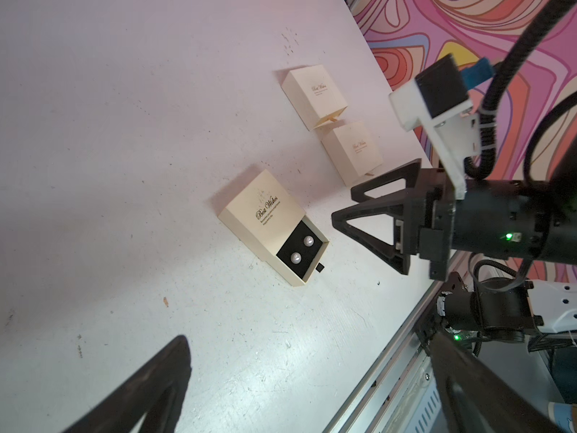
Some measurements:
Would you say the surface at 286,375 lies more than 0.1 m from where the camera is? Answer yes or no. yes
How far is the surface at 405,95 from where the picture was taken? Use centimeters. 16.5 cm
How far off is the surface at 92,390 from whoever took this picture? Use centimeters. 21.7 cm
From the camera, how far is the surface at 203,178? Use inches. 12.4 in
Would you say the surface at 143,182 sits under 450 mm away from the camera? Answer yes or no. yes
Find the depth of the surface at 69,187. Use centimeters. 25.0 cm
